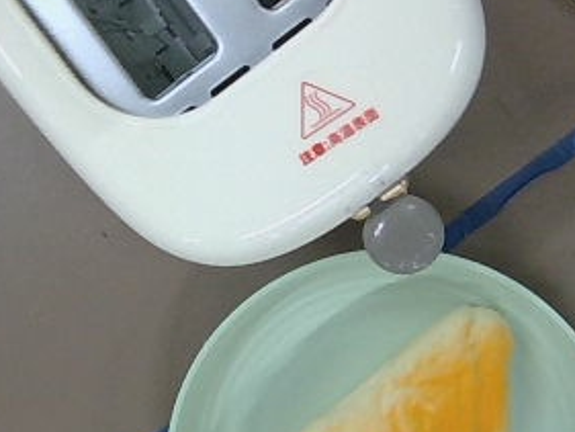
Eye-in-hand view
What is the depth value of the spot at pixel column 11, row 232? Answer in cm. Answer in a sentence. The spot at pixel column 11, row 232 is at a depth of 43.7 cm.
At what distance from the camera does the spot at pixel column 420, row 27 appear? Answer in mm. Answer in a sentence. The depth of the spot at pixel column 420, row 27 is 261 mm.
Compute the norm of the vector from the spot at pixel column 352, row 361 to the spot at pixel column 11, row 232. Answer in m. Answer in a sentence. Measured point to point, the spot at pixel column 352, row 361 and the spot at pixel column 11, row 232 are 0.168 m apart.
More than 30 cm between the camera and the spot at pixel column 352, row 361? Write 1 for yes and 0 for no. 1
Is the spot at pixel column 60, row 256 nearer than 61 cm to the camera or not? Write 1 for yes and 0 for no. 1
